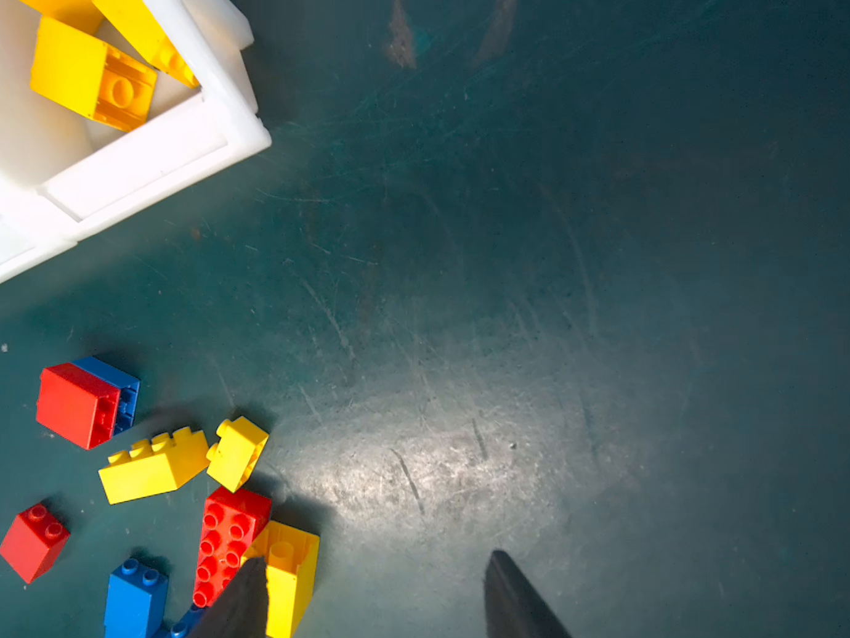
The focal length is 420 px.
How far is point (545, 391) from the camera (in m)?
0.19
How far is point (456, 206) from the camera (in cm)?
19.1
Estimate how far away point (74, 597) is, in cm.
29.6
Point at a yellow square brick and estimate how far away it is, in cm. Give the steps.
Location: (235, 453)
Edge pixels: (218, 483), (249, 421)
Apparent size = √((249 - 218)² + (483 - 421)²) = 69 px
Actual size ≈ 3.6 cm
Depth = focal length · actual size / apparent size = 420 · 3.6 / 69 = 21.9 cm
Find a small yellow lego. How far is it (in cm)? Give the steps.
Location: (83, 73)
Edge pixels: (74, 110), (106, 43)
Apparent size = √((106 - 74)² + (110 - 43)²) = 74 px
Actual size ≈ 3.1 cm
Depth = focal length · actual size / apparent size = 420 · 3.1 / 74 = 17.6 cm
